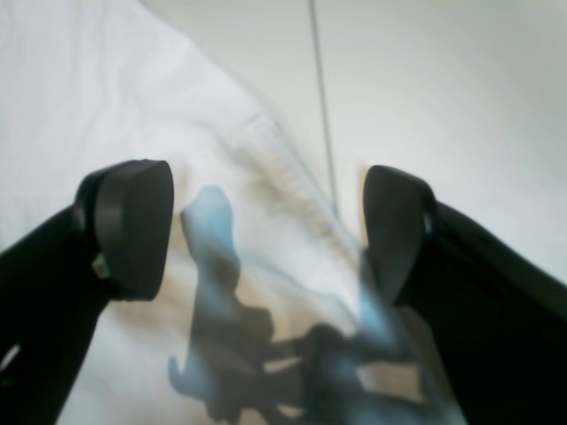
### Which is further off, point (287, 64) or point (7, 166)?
Point (7, 166)

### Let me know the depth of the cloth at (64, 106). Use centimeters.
About 17.6 cm

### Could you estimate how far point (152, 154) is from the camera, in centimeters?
About 15.5 cm

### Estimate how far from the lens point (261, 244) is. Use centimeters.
About 13.3 cm

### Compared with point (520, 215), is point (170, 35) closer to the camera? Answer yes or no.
No

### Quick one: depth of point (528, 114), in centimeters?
About 10.8 cm

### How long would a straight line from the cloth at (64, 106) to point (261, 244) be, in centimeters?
About 14.3 cm

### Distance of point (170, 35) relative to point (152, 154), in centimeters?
About 5.8 cm

